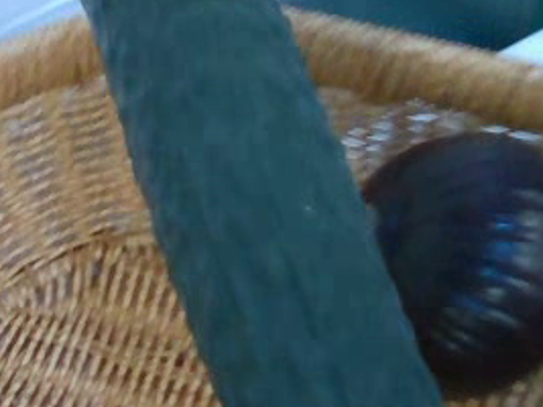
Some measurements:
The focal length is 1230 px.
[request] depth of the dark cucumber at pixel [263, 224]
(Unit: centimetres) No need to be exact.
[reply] 17 cm.
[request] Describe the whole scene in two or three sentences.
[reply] A long, dark green object resembling a cucumber stretches diagonally across a tan woven basket. To its right is a glossy, dark purple rounded object that looks like an eggplant. The basket's rim curves across the upper part of the view.
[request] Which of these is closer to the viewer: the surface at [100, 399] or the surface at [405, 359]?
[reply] The surface at [405, 359].
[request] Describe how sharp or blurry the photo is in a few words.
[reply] Soft and somewhat blurry.
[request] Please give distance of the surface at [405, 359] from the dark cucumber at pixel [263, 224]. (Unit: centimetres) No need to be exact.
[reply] 3 cm.
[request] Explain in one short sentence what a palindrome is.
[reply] A palindrome is a word or phrase that reads the same forwards and backwards.
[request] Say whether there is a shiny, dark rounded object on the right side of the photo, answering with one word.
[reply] Yes
